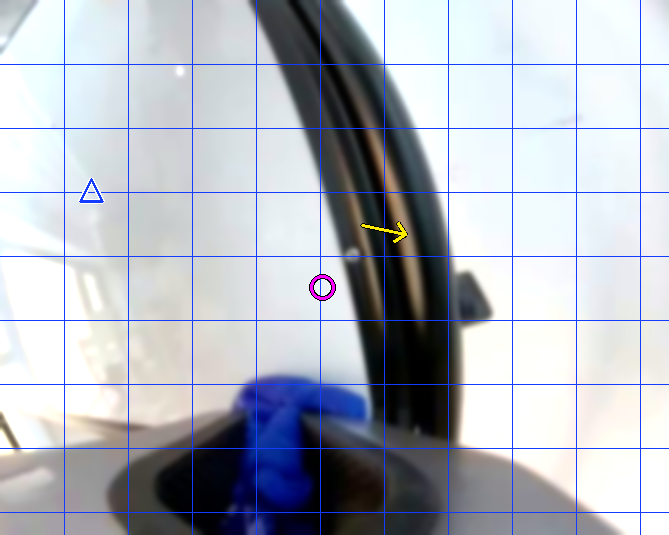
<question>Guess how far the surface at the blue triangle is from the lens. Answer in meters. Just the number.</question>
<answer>0.102</answer>
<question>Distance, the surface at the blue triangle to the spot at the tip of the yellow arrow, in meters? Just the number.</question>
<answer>0.198</answer>
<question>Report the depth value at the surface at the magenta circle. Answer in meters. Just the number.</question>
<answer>0.108</answer>
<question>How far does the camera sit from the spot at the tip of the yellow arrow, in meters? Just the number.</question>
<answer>0.091</answer>
